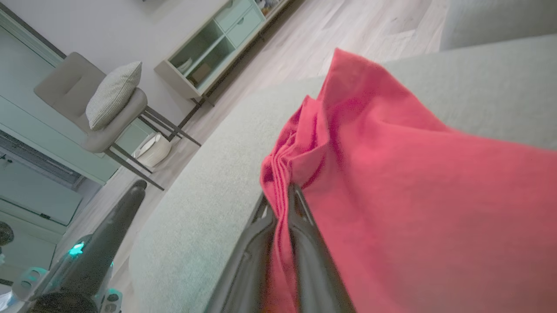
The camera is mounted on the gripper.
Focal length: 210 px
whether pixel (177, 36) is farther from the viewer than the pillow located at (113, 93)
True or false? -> true
